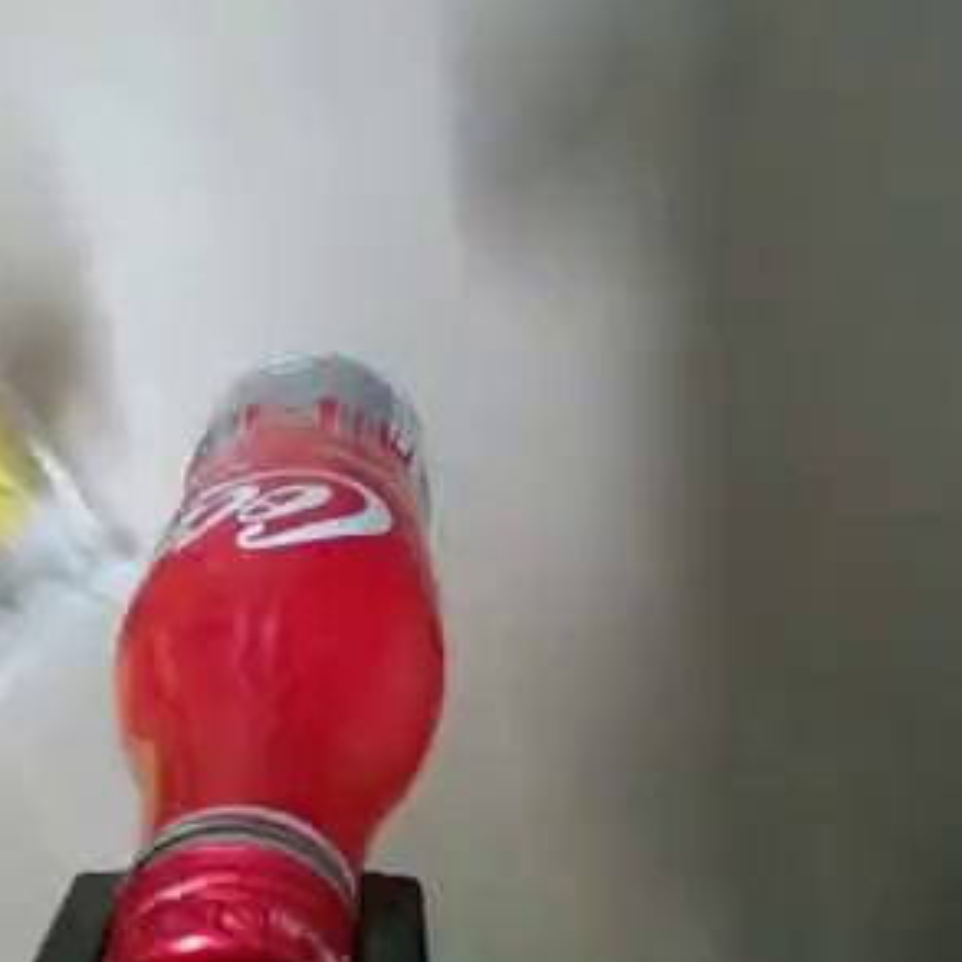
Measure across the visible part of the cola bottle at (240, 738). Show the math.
Physical span ≈ 4.1 cm
Endpoints: (125, 733), (426, 748)
Span in the image = sqrt((426 - 125)^2 + (748 - 733)^2) = 301 px
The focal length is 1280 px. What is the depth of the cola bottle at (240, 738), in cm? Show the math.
Depth = focal length * physical span / span in the image = 1280 * 4.1 / 301 = 17.4 cm
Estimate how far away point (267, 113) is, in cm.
42.7
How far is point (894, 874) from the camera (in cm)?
52.0
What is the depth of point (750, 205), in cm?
41.7
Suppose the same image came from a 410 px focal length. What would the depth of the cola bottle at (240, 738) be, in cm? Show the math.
Depth = focal length * physical span / span in the image = 410 * 4.1 / 301 = 5.6 cm
